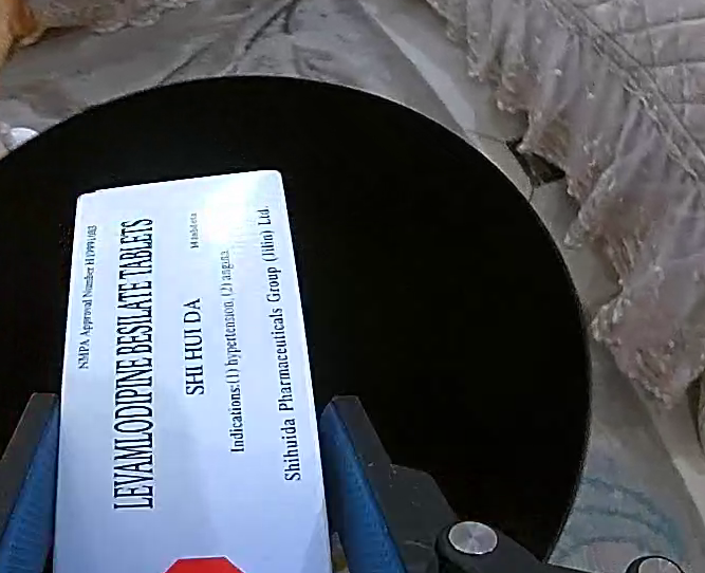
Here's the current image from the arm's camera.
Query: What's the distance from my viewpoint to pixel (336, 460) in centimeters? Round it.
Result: 11
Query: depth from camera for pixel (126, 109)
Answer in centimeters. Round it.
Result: 20
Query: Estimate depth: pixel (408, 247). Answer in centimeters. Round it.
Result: 21
